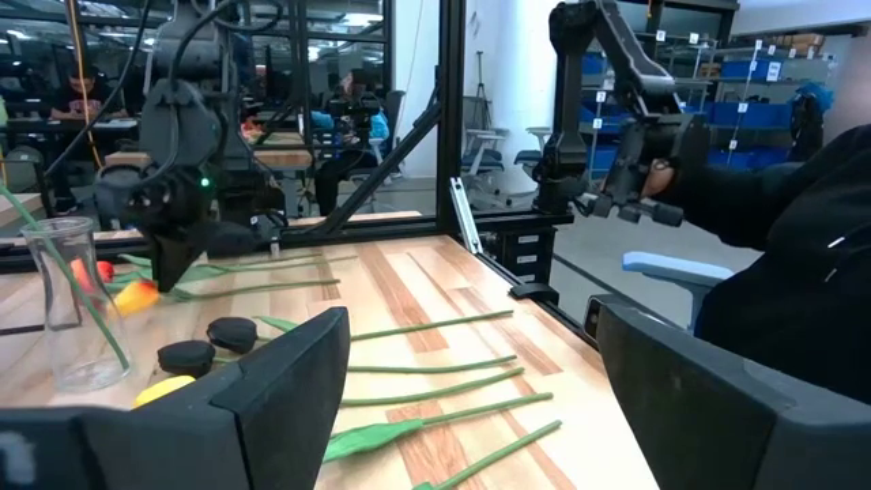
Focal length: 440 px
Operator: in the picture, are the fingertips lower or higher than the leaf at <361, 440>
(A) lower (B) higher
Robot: (B) higher
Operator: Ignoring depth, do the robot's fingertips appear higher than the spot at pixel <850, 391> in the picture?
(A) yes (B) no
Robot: (A) yes
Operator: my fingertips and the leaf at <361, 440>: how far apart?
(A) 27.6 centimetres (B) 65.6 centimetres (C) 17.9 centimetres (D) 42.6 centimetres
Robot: (A) 27.6 centimetres
